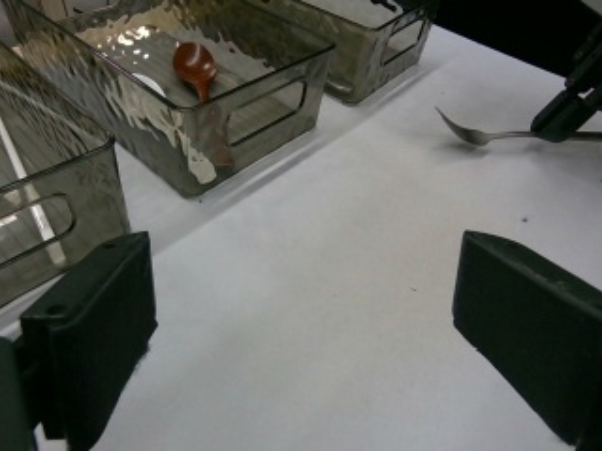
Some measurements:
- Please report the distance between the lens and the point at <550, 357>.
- 0.074 metres.
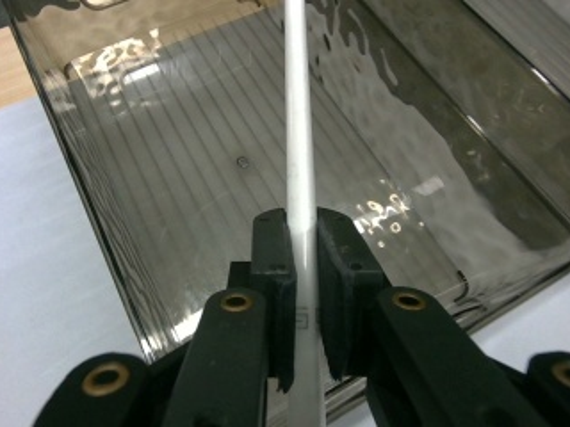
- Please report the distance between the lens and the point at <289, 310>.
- 0.080 metres.
